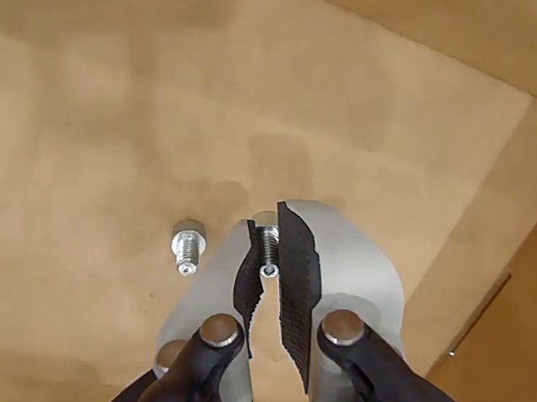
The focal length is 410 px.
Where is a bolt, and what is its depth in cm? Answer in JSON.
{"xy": [190, 237], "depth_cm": 14.2}
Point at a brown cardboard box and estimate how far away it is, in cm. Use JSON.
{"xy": [20, 78], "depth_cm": 11.5}
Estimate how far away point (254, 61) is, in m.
0.124
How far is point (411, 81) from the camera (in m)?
0.136
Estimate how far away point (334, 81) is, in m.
0.132
